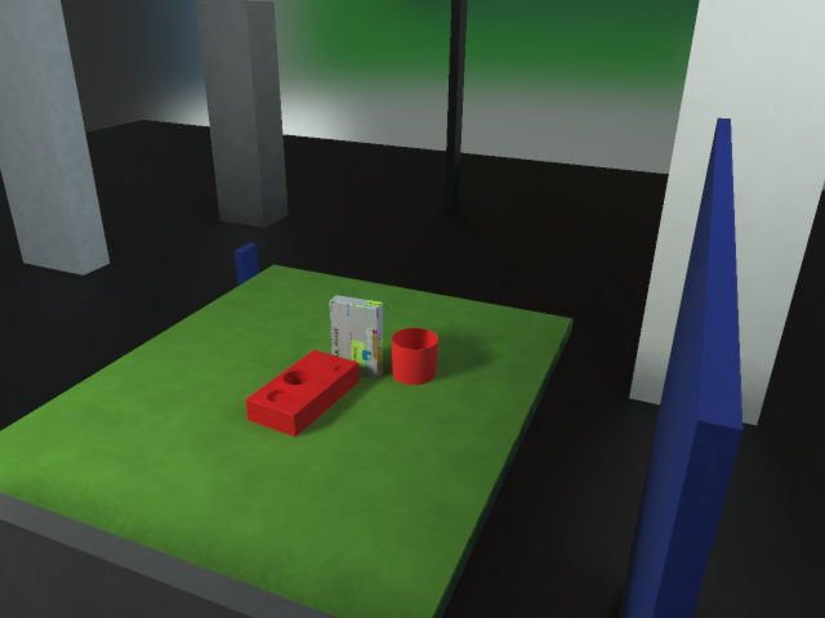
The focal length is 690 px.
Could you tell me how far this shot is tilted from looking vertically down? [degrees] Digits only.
65
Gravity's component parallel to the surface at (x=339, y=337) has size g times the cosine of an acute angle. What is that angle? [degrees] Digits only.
0
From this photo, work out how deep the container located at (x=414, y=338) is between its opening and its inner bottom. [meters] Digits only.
0.060
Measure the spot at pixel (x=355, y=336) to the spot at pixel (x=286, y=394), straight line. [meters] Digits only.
0.149
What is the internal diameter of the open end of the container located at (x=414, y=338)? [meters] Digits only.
0.073
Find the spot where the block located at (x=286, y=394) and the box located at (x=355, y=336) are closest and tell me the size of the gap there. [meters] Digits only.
0.010
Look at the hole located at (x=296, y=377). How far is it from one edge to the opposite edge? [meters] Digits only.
0.043
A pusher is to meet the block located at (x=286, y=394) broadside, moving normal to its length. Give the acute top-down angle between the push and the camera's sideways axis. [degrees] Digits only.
28
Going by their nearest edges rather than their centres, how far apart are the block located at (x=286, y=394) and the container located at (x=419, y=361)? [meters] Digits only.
0.057
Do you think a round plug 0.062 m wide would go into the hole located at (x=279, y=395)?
no
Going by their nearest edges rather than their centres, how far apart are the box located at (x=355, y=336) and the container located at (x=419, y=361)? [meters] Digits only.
0.014
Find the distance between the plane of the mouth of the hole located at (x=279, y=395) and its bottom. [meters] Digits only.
0.008
